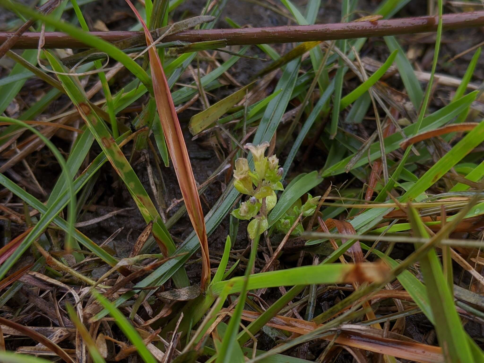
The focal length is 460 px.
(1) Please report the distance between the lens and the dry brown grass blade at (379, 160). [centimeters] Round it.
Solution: approx. 21 centimeters
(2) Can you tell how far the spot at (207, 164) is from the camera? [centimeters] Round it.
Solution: approx. 22 centimeters
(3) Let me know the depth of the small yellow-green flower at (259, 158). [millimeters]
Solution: approx. 159 millimeters
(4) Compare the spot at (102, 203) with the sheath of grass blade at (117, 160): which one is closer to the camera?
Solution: the sheath of grass blade at (117, 160)
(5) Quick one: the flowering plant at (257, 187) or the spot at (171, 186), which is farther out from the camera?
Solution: the spot at (171, 186)
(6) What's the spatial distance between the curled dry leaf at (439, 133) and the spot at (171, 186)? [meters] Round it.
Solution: approx. 0.11 meters
